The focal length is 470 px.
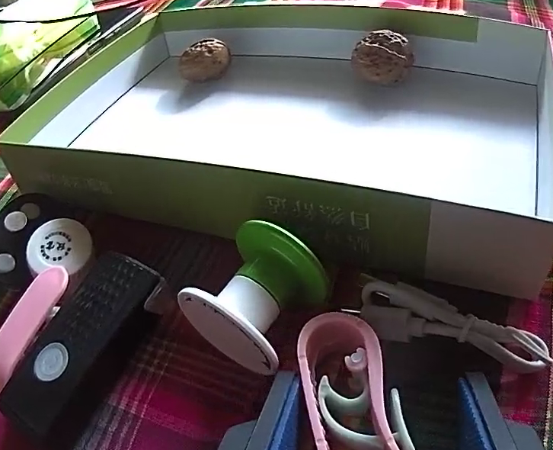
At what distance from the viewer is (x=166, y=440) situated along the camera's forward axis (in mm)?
124

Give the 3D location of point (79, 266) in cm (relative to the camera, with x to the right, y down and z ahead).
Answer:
(-7.1, 1.3, 15.6)

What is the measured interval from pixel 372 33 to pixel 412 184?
0.092m

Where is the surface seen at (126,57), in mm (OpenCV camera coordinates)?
(-96, -103, 269)

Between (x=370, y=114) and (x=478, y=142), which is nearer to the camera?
(x=478, y=142)

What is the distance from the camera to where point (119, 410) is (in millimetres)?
133

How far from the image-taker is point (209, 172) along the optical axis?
0.147 m

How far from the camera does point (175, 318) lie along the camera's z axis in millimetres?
154

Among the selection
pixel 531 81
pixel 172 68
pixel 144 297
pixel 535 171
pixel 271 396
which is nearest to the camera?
pixel 271 396

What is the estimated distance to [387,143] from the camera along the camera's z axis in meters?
0.195

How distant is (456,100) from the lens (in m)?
0.211

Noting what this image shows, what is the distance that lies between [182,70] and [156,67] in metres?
0.051

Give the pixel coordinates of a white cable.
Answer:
(455, 328)

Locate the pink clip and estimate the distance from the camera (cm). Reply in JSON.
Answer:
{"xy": [351, 392], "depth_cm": 11.2}

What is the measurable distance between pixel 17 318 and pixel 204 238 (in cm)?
7.6

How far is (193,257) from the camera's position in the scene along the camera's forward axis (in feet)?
0.564

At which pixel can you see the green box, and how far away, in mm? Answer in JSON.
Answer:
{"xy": [302, 206], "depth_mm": 139}

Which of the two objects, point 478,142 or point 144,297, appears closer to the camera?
point 144,297

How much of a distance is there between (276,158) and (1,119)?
237 millimetres

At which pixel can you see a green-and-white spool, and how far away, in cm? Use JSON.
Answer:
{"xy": [257, 293], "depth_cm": 12.8}

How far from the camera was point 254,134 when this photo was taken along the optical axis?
218mm
